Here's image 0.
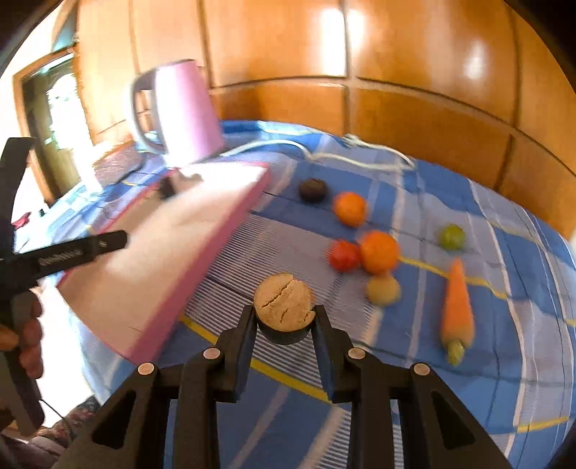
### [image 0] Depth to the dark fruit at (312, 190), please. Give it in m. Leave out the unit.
0.279

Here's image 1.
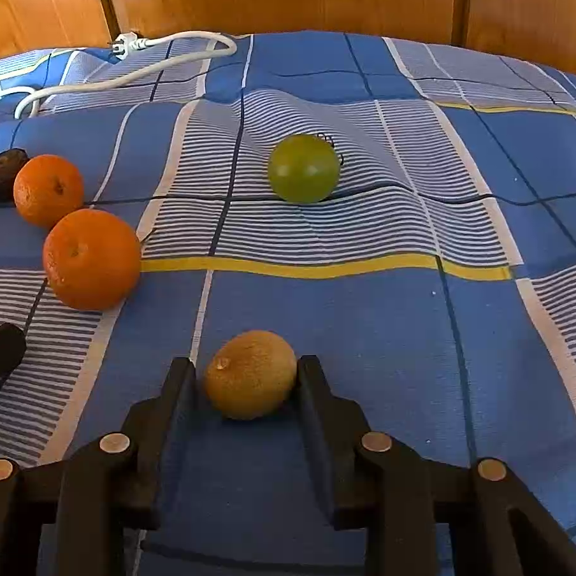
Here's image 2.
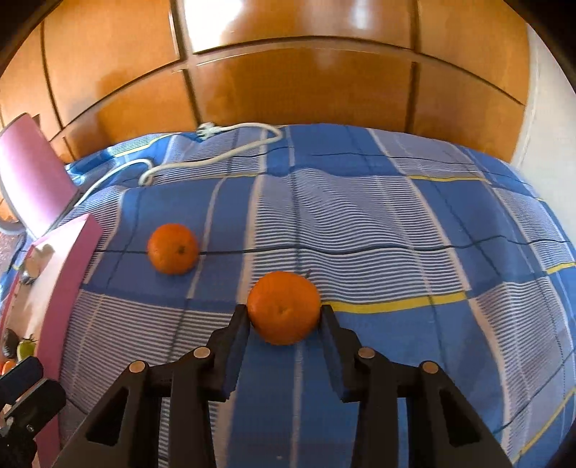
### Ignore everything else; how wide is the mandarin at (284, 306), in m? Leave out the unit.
0.037

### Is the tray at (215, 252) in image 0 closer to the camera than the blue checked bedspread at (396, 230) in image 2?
No.

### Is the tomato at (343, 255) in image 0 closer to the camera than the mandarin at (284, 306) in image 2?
No.

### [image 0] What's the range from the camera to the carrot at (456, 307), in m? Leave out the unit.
0.139

